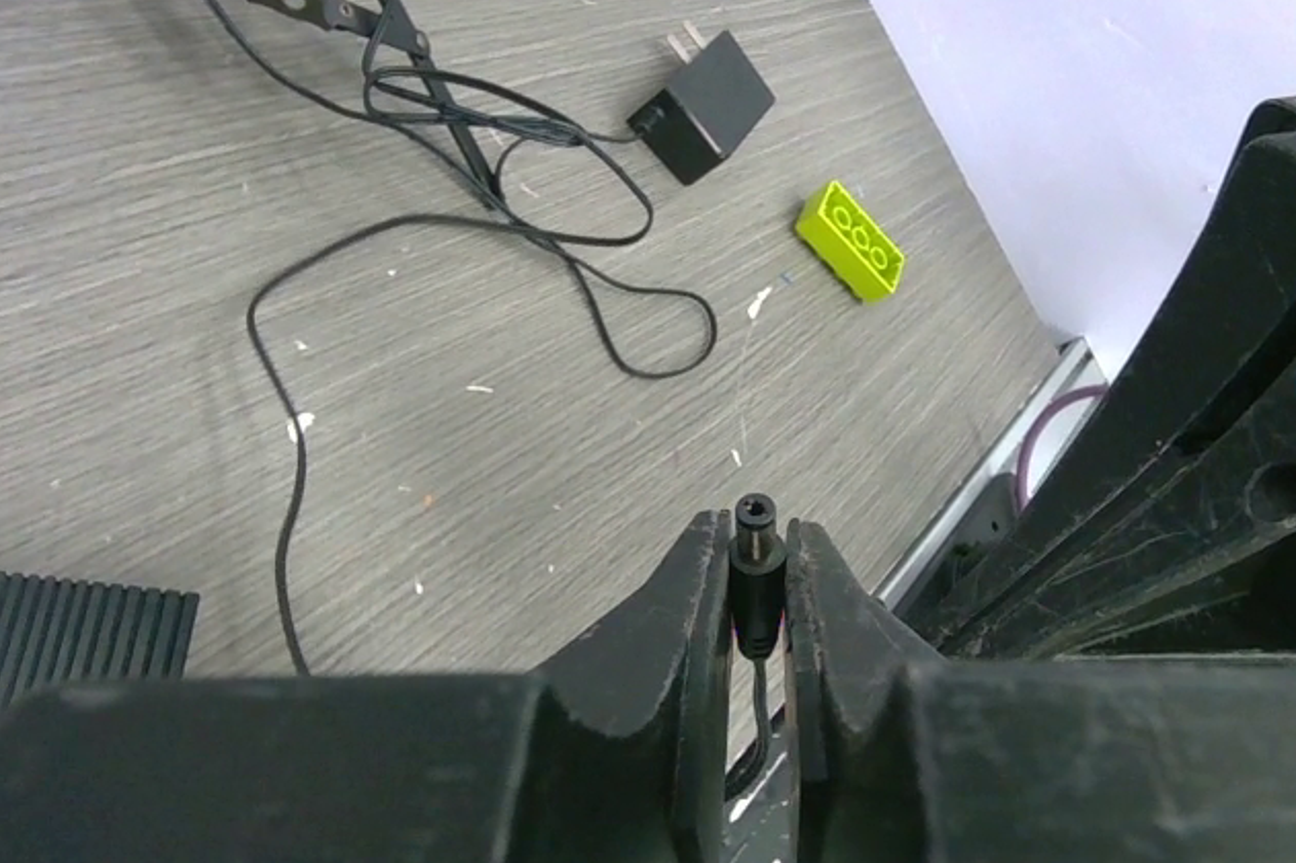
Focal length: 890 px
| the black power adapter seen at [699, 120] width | 4.4cm. |
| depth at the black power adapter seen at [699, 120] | 41.2cm. |
